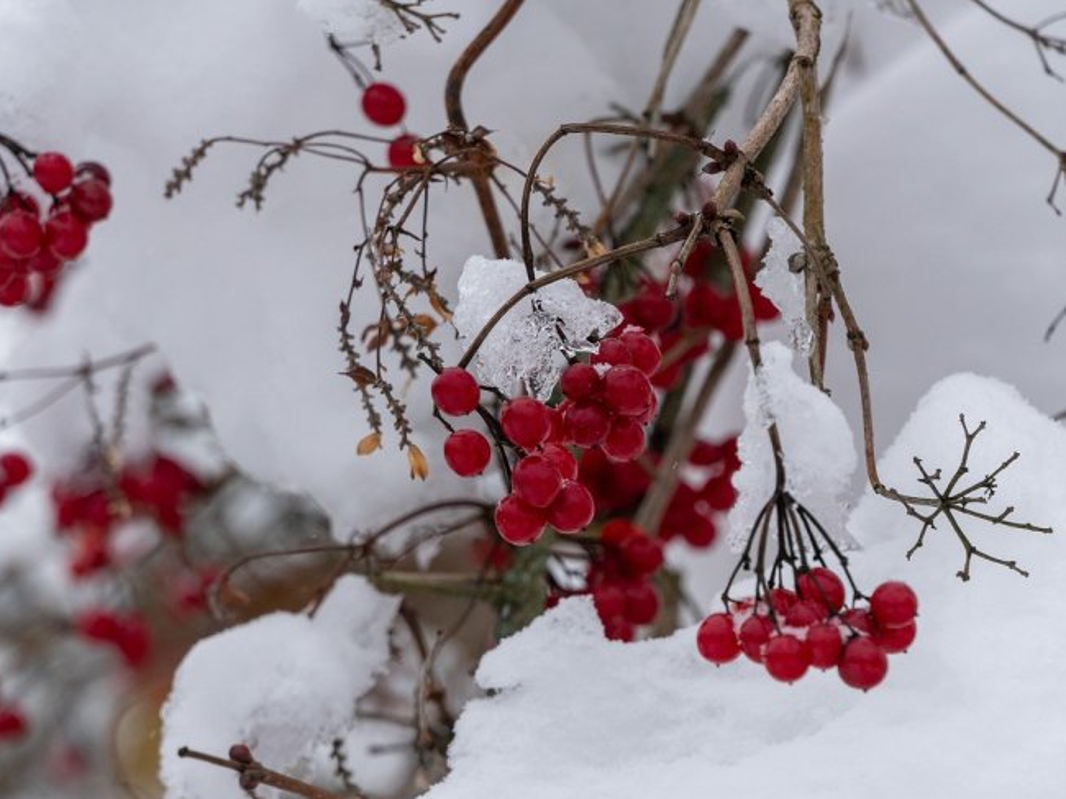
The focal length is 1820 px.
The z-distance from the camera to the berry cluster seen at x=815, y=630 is 32.6 centimeters.
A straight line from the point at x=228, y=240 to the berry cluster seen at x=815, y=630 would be 19.1 centimeters long.
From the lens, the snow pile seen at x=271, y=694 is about 41.9 centimeters away.
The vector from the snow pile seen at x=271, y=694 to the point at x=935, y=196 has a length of 21.3 centimeters.
